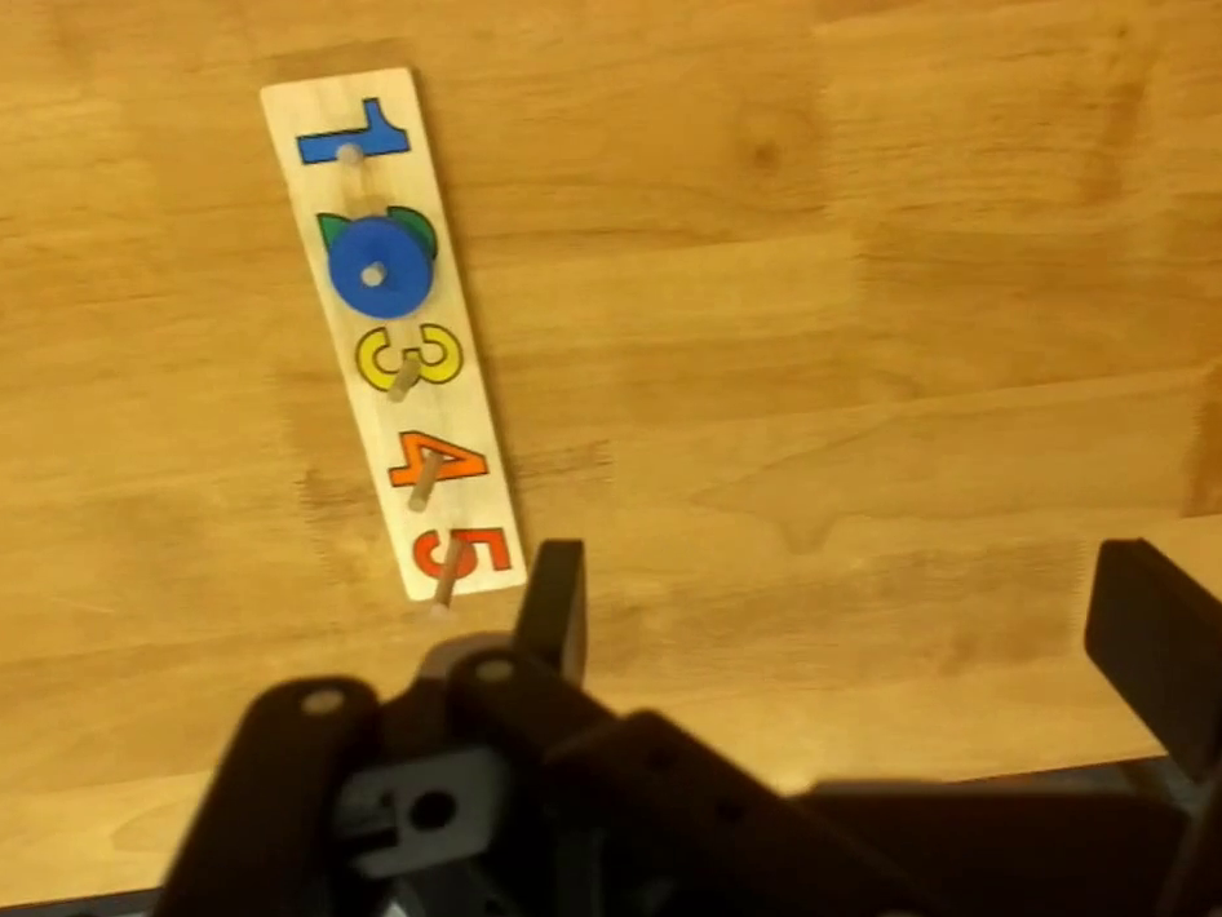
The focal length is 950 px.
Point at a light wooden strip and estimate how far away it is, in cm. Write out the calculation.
Location: (454, 412)
Edge pixels: (334, 76), (477, 592)
Apparent size = √((477 - 334)² + (592 - 76)²) = 535 px
Physical size ≈ 21.8 cm
Distance = focal length · physical size / apparent size = 950 · 21.8 / 535 = 38.7 cm
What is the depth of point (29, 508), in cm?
40.1
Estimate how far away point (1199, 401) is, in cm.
41.7
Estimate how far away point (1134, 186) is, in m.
0.38
